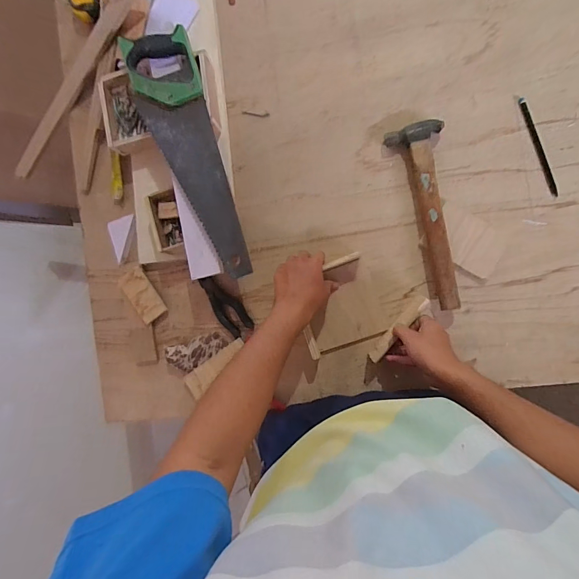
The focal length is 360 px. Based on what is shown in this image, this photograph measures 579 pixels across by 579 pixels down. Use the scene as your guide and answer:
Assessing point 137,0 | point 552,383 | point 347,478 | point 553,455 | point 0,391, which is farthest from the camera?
point 0,391

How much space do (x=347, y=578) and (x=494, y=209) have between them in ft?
1.87

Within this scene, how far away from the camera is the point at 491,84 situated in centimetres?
59.6

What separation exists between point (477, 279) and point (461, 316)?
0.07 metres

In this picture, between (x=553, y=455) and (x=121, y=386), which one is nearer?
(x=553, y=455)

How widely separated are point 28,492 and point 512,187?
1419 millimetres

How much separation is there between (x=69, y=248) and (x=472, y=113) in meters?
1.13

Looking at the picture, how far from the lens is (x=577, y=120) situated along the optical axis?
567 mm

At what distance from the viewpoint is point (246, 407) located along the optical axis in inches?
15.74

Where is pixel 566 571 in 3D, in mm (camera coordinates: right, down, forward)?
(160, 164, 209)

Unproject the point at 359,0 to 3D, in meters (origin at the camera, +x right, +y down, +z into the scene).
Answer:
(0.123, -0.510, 0.638)

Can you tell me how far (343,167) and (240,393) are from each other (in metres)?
0.43

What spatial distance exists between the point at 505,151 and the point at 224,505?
2.110 ft

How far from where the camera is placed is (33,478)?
3.496ft

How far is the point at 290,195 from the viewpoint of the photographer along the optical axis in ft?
2.13

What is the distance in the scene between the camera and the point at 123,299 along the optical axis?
2.278ft

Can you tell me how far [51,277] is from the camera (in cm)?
111.6

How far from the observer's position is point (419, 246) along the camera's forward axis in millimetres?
613

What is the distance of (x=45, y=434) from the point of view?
110.8 centimetres

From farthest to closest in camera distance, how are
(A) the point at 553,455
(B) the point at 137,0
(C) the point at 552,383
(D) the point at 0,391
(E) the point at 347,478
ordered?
(D) the point at 0,391, (B) the point at 137,0, (C) the point at 552,383, (A) the point at 553,455, (E) the point at 347,478

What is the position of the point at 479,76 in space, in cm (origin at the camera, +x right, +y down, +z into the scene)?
(31.5, -35.2, 59.9)

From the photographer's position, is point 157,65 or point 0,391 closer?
point 157,65
